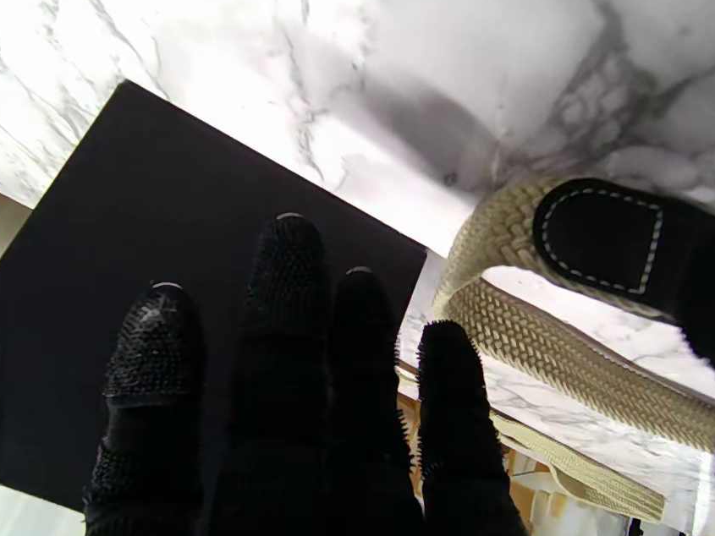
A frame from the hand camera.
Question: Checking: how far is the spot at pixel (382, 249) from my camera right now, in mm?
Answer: 205 millimeters

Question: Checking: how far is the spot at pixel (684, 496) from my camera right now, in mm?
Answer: 519 millimeters

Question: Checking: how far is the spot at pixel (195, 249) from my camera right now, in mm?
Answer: 180 millimeters

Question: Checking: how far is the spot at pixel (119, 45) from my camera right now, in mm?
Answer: 165 millimeters

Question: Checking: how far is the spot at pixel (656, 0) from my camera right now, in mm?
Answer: 89 millimeters

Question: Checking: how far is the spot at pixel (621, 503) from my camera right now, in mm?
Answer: 546 millimeters

